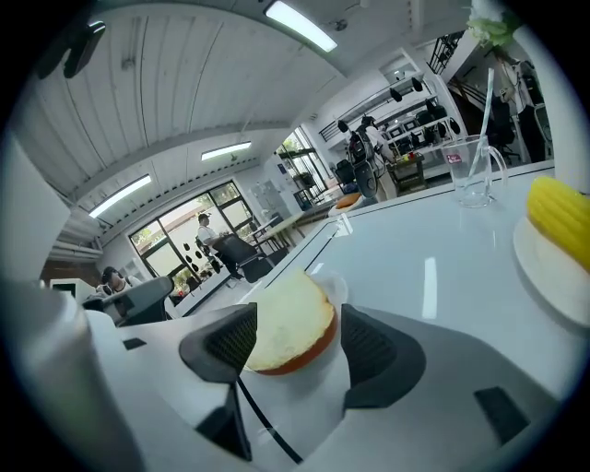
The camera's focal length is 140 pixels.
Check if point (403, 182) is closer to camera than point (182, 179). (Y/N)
Y.
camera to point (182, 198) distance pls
Approx. 10.5 feet.
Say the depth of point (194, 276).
Approx. 10.8 feet.
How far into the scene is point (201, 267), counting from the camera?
Approx. 11.4 feet.
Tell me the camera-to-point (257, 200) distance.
Approx. 13.7 feet.
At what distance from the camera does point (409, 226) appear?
Approx. 0.7 feet.
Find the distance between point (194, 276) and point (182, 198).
Approx. 7.3 feet.
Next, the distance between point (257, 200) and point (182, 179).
Approx. 7.3 feet.
